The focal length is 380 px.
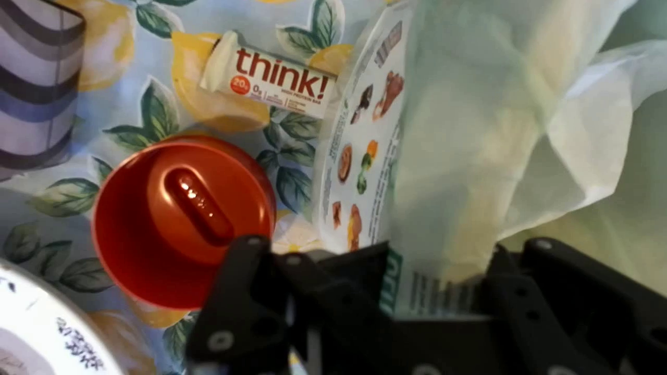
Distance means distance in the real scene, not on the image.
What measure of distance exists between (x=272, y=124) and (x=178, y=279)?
146 mm

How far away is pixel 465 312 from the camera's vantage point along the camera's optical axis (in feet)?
0.39

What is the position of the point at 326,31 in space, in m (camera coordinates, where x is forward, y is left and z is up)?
(0.312, 0.007, 0.128)

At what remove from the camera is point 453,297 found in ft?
0.39

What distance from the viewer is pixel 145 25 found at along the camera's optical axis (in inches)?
11.50

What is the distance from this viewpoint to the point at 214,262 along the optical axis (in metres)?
0.33

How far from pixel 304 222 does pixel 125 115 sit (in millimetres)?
169

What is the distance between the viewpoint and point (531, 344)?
7.8 cm

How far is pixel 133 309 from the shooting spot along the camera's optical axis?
0.34 m

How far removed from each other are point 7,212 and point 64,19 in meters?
0.16

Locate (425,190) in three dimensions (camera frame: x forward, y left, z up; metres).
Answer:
(0.120, -0.028, -0.001)

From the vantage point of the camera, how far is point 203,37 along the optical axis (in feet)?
0.98

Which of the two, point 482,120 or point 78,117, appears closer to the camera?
point 482,120

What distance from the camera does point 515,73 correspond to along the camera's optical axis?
0.10 metres

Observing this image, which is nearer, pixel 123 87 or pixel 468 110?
pixel 468 110

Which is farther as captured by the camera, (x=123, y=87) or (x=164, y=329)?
(x=164, y=329)

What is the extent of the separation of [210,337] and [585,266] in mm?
111
